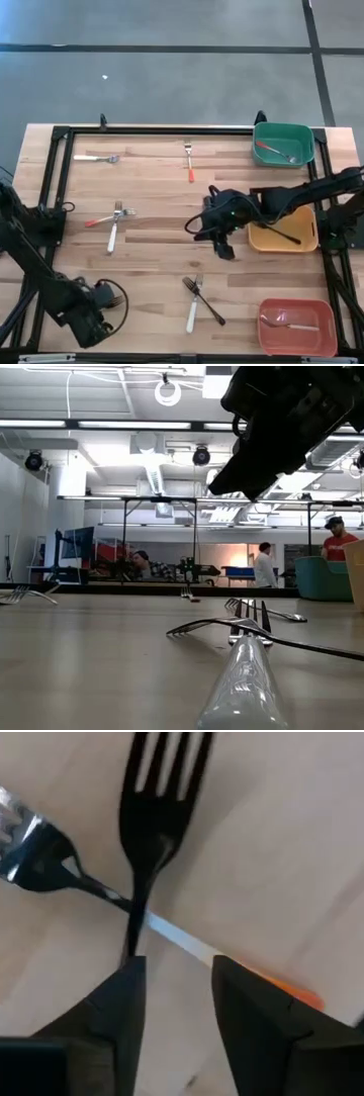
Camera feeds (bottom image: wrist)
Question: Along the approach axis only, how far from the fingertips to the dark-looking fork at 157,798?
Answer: 1.5cm.

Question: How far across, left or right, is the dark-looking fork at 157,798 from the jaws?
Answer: Left 0.9cm.

